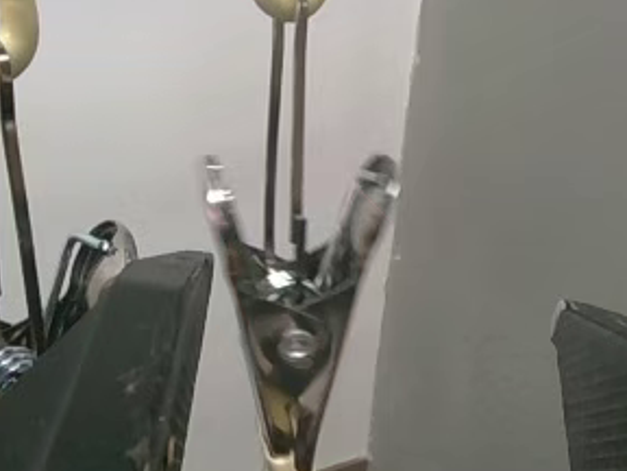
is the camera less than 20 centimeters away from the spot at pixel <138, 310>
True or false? True
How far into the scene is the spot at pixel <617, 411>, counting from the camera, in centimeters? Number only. 8.8
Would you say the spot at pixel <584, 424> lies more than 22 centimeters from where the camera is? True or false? False
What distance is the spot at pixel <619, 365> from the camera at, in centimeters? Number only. 9.0
